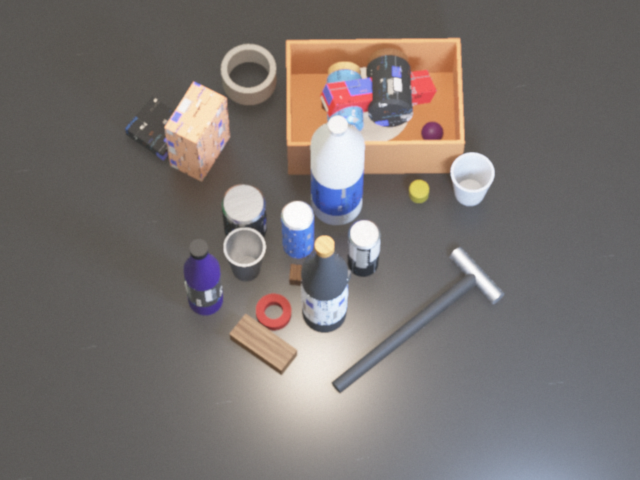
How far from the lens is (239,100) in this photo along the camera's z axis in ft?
12.663

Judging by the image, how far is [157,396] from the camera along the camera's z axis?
3.663m

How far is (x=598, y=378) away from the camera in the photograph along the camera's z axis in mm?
3675

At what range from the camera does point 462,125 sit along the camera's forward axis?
3.722 metres

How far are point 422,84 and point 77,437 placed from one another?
843mm

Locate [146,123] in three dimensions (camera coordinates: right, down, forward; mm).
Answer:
(-303, -204, 3827)

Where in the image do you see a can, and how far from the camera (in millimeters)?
(244, 209), 3674 millimeters

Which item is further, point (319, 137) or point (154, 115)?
point (154, 115)

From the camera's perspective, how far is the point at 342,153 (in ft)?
11.638

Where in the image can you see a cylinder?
(419, 191)

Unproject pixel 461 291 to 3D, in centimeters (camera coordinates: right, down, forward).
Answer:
(24.0, 8.7, 371.0)

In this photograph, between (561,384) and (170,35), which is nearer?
(561,384)

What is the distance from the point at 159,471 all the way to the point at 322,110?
0.712 meters

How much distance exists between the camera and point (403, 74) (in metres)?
3.745

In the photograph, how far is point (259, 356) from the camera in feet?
12.038

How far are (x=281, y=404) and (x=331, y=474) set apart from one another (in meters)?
0.147

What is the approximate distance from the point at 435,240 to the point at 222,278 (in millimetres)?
372

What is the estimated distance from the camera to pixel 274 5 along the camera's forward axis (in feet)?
12.948
